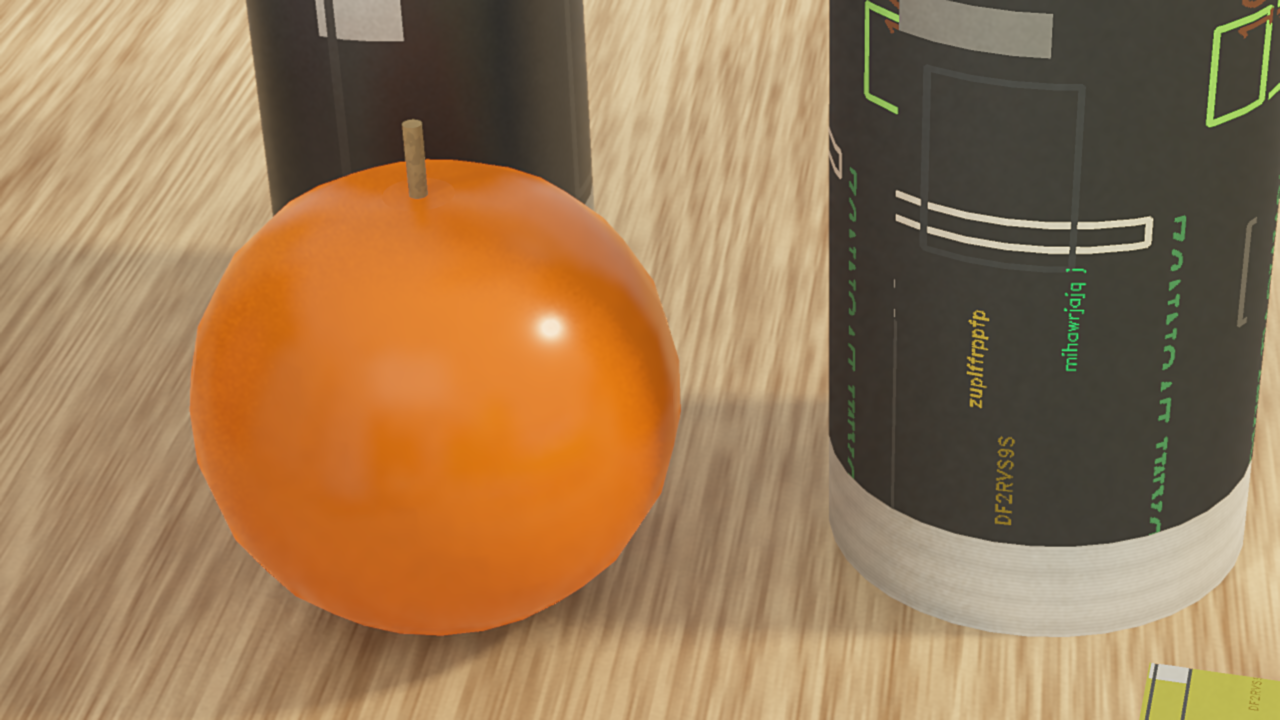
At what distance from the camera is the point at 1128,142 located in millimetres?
304

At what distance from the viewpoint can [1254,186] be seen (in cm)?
31.8

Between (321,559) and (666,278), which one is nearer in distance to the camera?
(321,559)

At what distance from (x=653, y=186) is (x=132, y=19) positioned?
141 mm

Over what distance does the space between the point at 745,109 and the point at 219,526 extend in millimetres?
161

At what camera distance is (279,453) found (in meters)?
0.316

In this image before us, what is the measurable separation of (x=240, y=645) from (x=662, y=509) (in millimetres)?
66

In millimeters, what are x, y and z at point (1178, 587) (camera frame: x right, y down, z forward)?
(74, 31, 343)

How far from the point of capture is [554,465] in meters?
0.316

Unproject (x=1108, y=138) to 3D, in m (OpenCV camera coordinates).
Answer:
(0.057, -0.027, 0.303)

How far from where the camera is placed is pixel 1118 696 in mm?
330

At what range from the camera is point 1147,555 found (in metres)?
0.337

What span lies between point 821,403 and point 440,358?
0.100 meters

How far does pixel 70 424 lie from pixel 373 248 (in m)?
0.101

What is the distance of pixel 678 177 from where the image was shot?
18.30 inches

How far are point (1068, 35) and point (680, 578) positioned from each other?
10.2 centimetres

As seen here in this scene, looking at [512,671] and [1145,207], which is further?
[512,671]

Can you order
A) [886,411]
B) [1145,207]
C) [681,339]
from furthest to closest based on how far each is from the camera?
[681,339], [886,411], [1145,207]

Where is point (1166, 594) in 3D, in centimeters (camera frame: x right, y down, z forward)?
(7.2, 3.2, 34.3)

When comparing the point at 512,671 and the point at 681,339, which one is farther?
the point at 681,339

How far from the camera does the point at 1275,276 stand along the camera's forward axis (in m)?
0.425

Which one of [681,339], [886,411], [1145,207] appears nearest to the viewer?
[1145,207]

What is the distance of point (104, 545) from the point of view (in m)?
0.369
